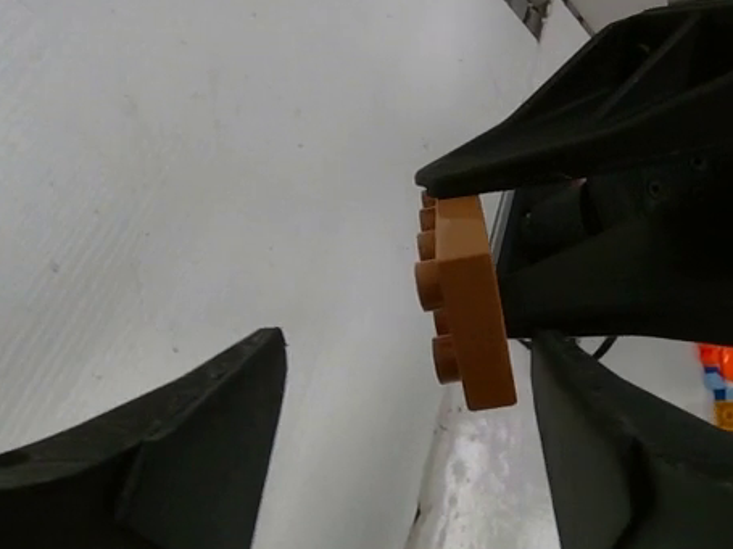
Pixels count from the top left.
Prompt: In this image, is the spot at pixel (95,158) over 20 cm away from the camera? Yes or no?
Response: Yes.

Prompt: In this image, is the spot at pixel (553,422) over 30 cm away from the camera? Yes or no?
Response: No.

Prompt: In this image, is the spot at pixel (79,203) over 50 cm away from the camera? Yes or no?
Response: No.

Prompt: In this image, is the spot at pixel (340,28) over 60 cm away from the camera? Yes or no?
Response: No.

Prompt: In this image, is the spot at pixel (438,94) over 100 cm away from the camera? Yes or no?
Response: No.

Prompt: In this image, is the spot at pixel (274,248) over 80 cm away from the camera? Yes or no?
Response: No.

